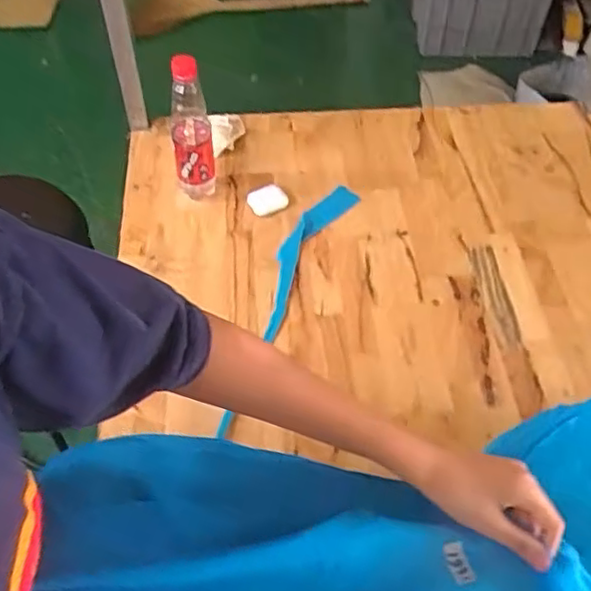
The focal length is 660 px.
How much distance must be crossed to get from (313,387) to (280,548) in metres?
0.129

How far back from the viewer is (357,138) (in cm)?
106.8

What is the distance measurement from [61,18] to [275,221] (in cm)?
43.4

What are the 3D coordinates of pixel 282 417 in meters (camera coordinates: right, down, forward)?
(-0.011, 0.101, 0.544)

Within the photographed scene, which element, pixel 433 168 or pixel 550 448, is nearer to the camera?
pixel 550 448

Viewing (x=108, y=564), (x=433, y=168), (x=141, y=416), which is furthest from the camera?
(x=433, y=168)

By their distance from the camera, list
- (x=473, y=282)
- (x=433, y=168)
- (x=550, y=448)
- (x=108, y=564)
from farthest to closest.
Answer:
(x=433, y=168) > (x=473, y=282) > (x=550, y=448) > (x=108, y=564)

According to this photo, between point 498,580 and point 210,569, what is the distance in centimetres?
22.6

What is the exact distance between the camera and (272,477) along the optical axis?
0.577m

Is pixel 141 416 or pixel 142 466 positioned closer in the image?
pixel 142 466

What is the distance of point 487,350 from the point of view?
31.94 inches

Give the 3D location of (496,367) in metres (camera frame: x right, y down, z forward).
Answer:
(0.244, 0.087, 0.799)

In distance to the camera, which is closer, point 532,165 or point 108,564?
point 108,564

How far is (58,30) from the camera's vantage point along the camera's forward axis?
0.980 m

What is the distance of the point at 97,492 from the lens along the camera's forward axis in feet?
1.839

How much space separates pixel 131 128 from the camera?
106.8cm

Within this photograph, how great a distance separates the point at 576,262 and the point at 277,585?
0.638 metres

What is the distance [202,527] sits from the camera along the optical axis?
54.6 centimetres

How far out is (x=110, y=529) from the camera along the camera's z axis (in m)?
0.542

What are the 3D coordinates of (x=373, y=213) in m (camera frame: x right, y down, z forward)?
(0.114, -0.120, 0.961)

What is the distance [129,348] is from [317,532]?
22.0 centimetres

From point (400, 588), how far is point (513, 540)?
101mm

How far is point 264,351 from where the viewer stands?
526 millimetres
